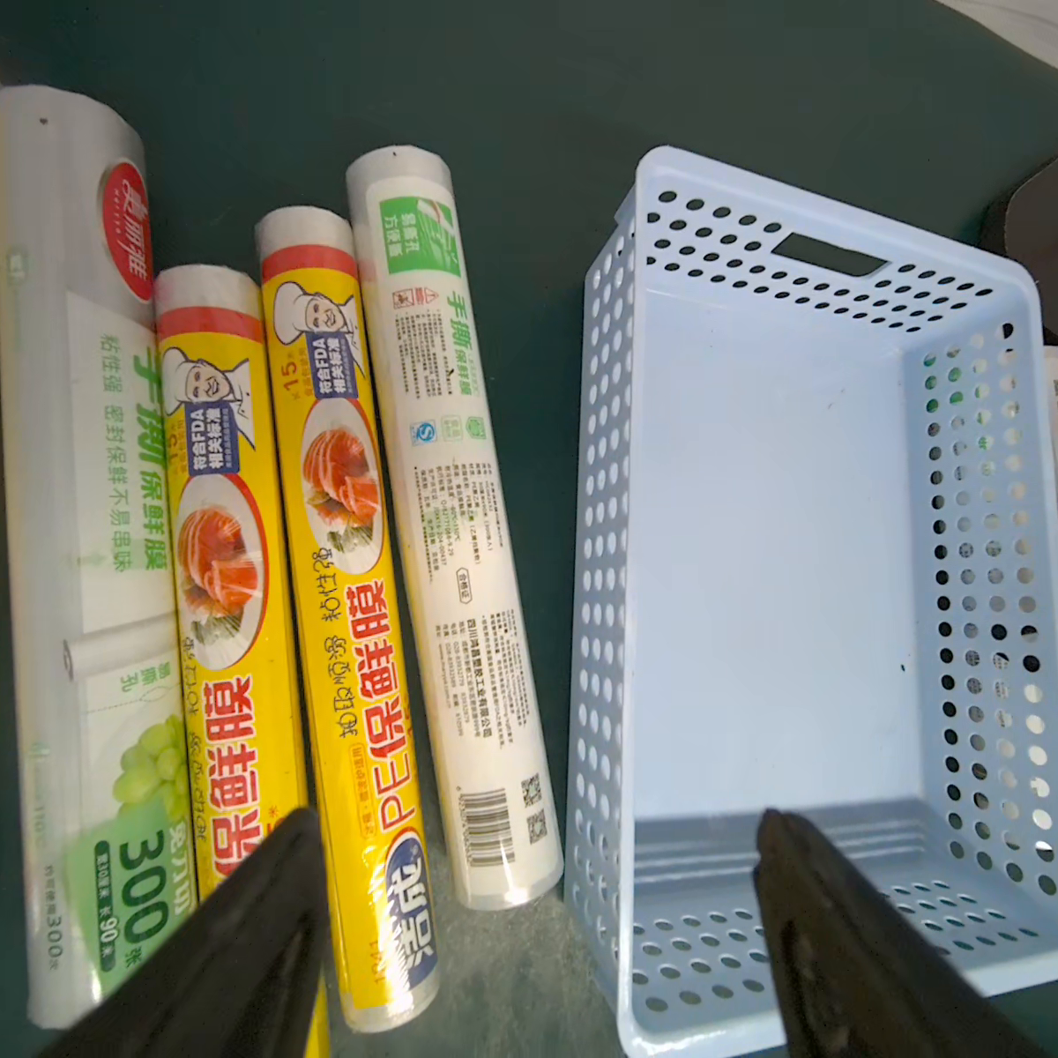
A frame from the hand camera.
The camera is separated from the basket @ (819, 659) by 34.0 cm.
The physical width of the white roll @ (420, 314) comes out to 4.5 cm.
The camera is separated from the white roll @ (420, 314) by 24.7 cm.
